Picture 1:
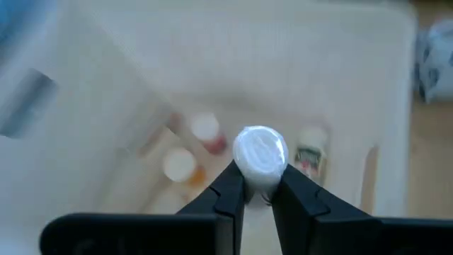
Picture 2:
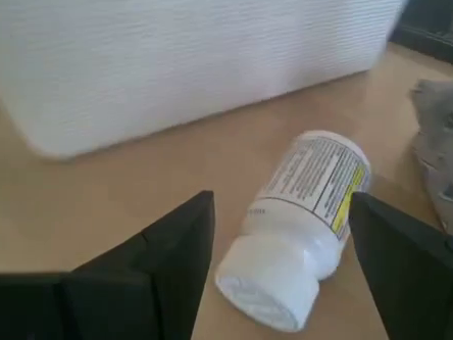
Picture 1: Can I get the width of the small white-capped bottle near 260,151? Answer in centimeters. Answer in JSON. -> {"answer_cm": 2.1}
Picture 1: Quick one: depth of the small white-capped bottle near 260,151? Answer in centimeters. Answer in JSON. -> {"answer_cm": 8.9}
